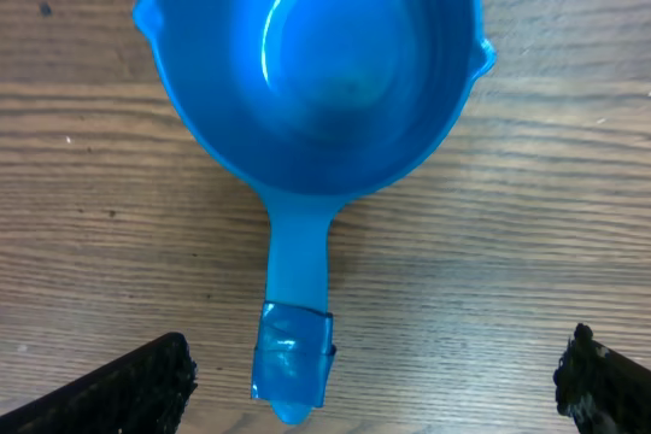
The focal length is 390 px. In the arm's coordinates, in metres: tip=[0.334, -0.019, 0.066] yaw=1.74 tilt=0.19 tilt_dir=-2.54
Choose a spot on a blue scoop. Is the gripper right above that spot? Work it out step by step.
Blue scoop: at (317, 86)
Spot straight below the gripper: (397, 248)
Offset right in the picture ≈ -0.030 m
Offset up in the picture ≈ 0.066 m
Picture right, in the arm's axes = (cos(yaw), sin(yaw)) = (cos(1.74), sin(1.74)) = (-0.168, 0.986)
Picture up, in the arm's axes = (-sin(yaw), cos(yaw)) = (-0.986, -0.168)
Move = offset right × picture right + offset up × picture up = -0.030 × (-0.168, 0.986) + 0.066 × (-0.986, -0.168) = (-0.060, -0.041) m
New position = tip + move = (0.334, -0.019) + (-0.060, -0.041) = (0.274, -0.060) m
Distance to move = √((-0.060)² + (-0.041)²) = 0.073 m
Lined up (within 0.02 m)? 0.073 ≥ 0.02, so no
